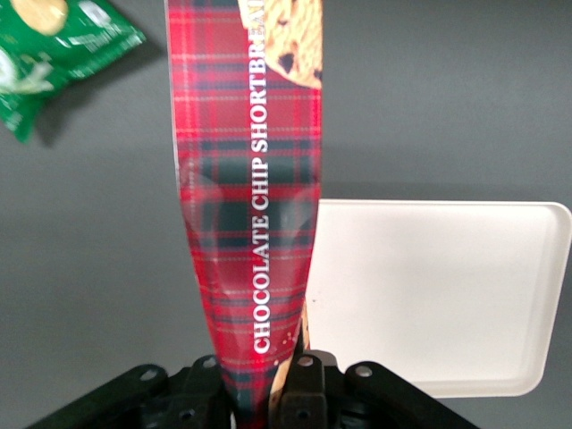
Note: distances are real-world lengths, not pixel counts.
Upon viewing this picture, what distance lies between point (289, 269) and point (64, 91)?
39.2 centimetres

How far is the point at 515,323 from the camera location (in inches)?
18.53

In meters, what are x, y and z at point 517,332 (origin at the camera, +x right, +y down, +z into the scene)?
(0.314, 0.155, 0.473)

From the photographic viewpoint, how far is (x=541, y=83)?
0.402 meters

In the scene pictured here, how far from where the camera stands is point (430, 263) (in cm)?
44.6

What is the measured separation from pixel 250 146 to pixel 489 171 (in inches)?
16.48

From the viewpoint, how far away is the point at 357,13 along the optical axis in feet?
1.233

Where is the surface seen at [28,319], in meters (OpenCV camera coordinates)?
(-0.325, 0.125, 0.430)

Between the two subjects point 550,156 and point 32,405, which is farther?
point 32,405

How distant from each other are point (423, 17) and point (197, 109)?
38.7cm

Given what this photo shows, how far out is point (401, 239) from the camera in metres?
0.437

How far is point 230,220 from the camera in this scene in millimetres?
97

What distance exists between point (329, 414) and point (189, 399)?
0.139 ft

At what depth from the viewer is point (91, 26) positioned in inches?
12.24

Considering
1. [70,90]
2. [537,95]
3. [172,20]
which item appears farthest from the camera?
[537,95]

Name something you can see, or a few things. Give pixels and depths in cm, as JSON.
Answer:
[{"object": "red cookie box", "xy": [250, 206], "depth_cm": 9.6}]

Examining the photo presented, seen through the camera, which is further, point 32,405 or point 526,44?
point 32,405

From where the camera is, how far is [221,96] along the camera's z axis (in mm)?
92
